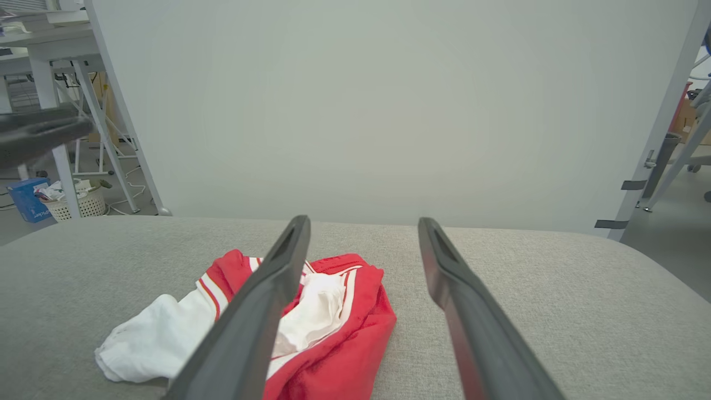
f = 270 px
the depth at the surface at (235, 166) (centimetres)?
Answer:
69.4 cm.
What's the z-distance of the surface at (379, 345) from the camera (centimetres)?
Answer:
20.9 cm.
Depth of the surface at (605, 126) from the viewer (centimetres)?
Answer:
49.0 cm.
Report the depth value at the surface at (402, 272). Answer in centimetres.
Answer:
33.1 cm.
Tell me how far it is between the surface at (605, 126) and the surface at (328, 351). Answer in centimetres.
Answer:
62.1 cm.
Can you estimate how far the surface at (402, 272) is from the surface at (379, 345) (centimetres)?
Answer:
13.0 cm.
